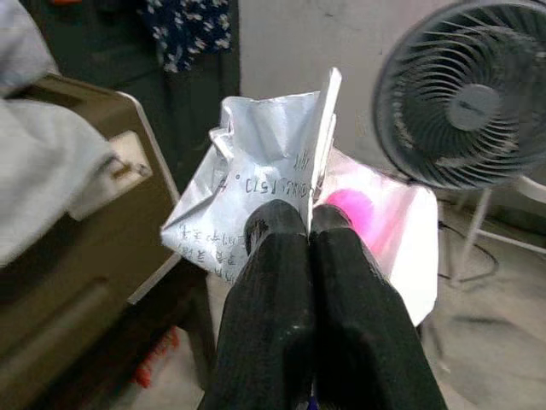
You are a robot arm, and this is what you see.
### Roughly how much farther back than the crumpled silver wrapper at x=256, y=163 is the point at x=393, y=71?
14.3 in more distance.

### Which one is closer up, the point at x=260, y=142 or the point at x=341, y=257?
The point at x=341, y=257 sits closer.

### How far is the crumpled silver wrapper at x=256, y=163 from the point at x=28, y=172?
Close to 8.5 in.

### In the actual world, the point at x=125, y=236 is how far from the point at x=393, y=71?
16.2 in or so.

